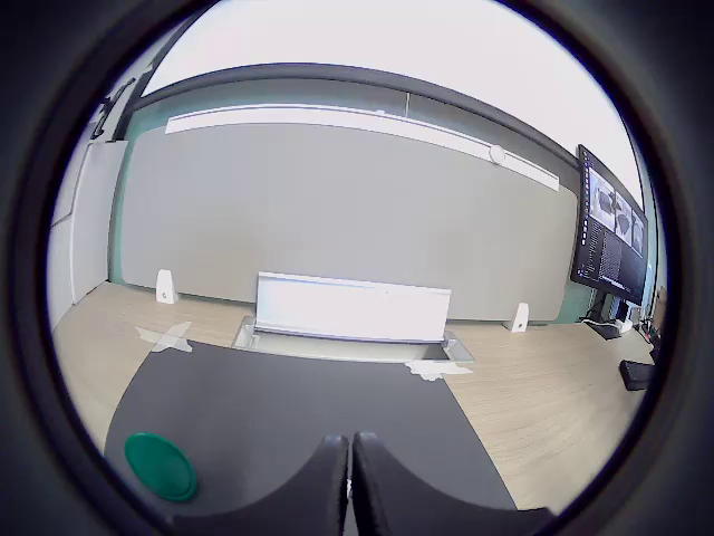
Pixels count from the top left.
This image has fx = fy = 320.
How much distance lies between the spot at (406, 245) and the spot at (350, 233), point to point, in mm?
89 mm.

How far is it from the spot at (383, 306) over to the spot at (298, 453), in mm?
311 mm.

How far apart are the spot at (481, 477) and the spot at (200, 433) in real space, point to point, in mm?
264 mm.

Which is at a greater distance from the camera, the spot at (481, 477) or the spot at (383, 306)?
The spot at (383, 306).

